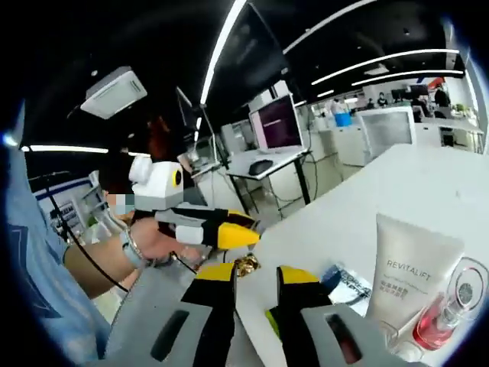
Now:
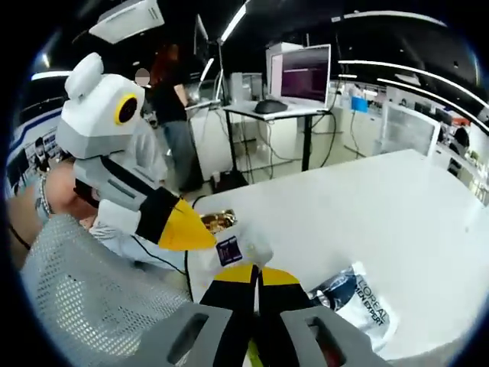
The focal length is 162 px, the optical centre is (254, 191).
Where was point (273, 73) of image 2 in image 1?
[256, 129]
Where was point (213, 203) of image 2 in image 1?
[237, 251]
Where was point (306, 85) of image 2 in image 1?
[283, 134]
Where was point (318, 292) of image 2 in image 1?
hidden
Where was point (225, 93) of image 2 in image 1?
[221, 150]
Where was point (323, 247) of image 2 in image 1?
[315, 259]
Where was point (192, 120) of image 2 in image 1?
[200, 184]
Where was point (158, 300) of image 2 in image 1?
hidden
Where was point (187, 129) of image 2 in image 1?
[197, 194]
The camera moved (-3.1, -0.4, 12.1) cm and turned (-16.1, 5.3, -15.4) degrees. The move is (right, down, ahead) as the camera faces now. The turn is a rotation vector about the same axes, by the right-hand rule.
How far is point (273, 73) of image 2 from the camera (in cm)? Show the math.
Same point in image 1: (256, 129)
Lens distortion: too large to triangulate
Estimated depth ≈ 59.3 cm
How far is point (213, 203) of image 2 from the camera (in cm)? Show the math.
Same point in image 1: (237, 251)
Lens distortion: small
With the camera's turn undone = (237, 251) rotated by (16.1, -5.3, 15.4) degrees = (214, 196)
Disparity in y = 196 - 203 = -7 px, too small to triangulate
Estimated depth ≈ 29.0 cm
